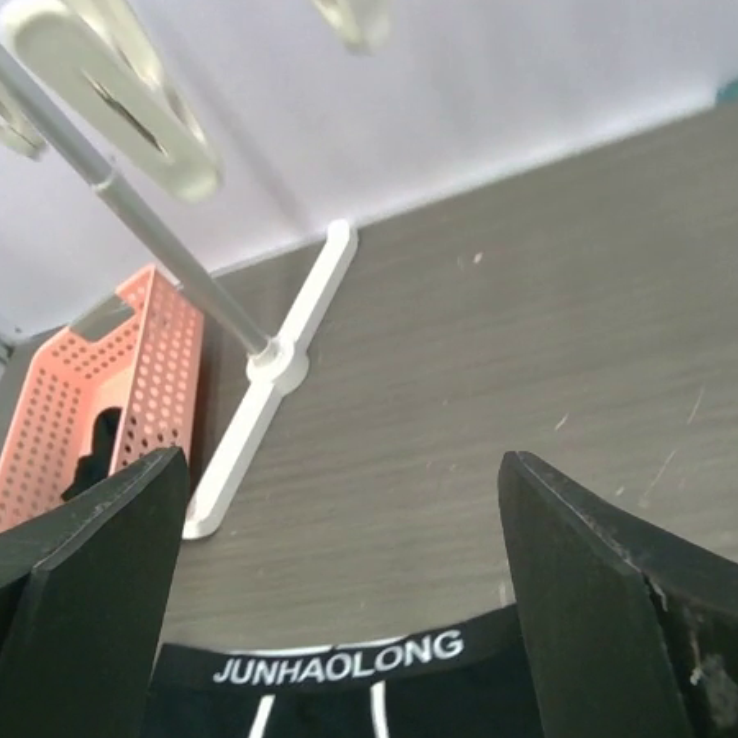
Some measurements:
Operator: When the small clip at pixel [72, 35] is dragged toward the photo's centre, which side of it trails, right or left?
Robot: left
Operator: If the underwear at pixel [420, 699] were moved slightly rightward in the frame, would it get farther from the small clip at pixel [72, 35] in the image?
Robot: yes
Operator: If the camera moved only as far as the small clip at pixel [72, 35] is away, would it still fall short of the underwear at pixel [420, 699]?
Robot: yes
